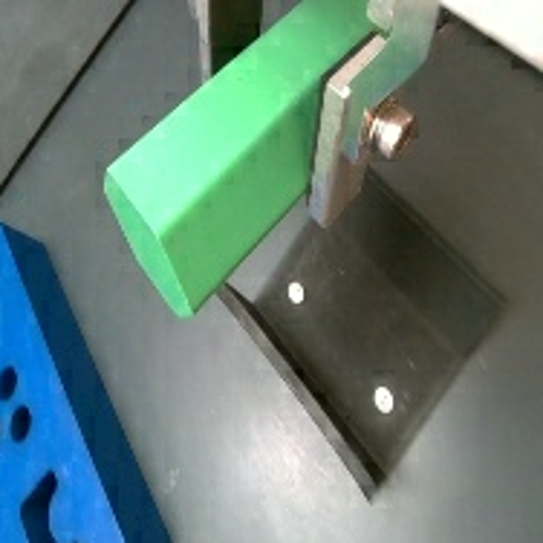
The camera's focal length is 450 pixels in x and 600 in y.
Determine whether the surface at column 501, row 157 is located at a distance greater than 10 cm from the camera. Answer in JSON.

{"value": true}

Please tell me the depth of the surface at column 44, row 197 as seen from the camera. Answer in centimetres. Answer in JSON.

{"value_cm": 40.1}

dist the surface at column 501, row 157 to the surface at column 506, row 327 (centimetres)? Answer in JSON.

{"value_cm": 8.3}

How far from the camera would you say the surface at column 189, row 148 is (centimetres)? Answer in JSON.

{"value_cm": 12.3}

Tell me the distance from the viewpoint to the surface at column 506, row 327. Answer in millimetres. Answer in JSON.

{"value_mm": 278}

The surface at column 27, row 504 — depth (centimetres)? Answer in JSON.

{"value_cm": 29.4}

